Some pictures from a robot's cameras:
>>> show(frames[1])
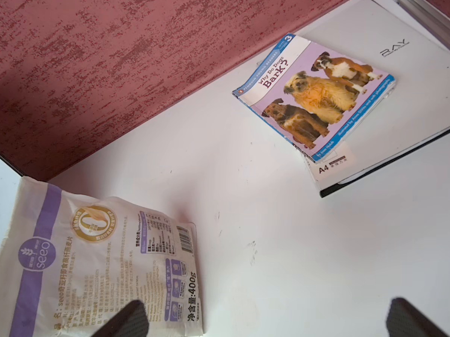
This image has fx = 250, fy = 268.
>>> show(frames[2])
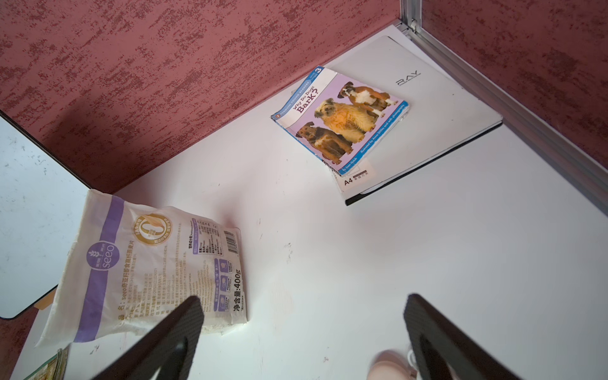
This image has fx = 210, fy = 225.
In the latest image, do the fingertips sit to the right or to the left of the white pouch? right
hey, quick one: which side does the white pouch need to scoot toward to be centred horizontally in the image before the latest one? right
